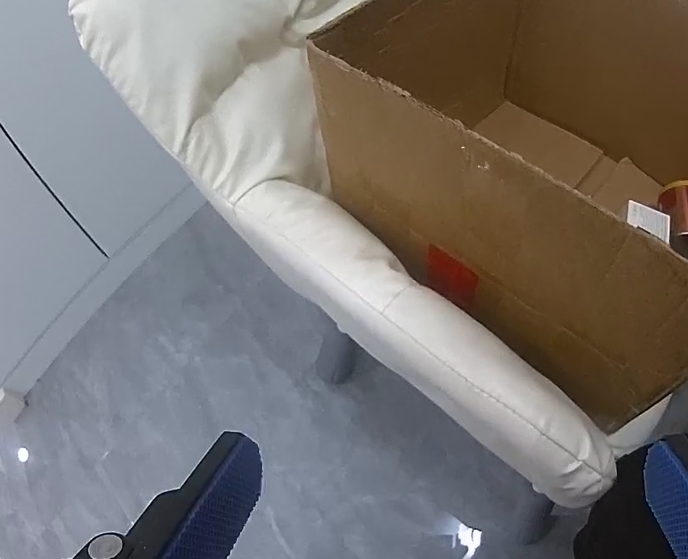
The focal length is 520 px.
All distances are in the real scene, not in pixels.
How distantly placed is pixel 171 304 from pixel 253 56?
2.229 feet

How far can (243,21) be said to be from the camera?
0.381 meters

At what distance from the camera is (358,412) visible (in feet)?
2.708

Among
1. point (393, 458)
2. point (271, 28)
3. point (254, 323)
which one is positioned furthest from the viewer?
point (254, 323)

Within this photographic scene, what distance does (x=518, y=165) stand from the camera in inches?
8.89

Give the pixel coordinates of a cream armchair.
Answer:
(254, 10)

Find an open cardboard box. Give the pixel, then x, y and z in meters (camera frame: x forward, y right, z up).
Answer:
(539,269), at (0.277, 0.110, 0.006)

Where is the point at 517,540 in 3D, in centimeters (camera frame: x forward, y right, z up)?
(66.9, 24.6, -39.3)

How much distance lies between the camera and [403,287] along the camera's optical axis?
320mm

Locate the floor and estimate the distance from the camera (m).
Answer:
(119, 386), 0.919 m

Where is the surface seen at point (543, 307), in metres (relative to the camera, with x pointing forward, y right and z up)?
(0.302, 0.123, -0.017)

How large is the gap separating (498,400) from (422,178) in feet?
0.449

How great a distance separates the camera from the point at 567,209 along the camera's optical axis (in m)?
0.222

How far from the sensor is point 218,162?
1.276 ft

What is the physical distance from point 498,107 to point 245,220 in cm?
32.5

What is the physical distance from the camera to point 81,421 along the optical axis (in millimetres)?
896

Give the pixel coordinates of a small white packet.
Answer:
(648, 220)

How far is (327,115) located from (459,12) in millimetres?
169

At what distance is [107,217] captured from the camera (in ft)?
2.994

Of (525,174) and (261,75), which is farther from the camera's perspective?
(261,75)

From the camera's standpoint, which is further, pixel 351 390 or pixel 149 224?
pixel 149 224
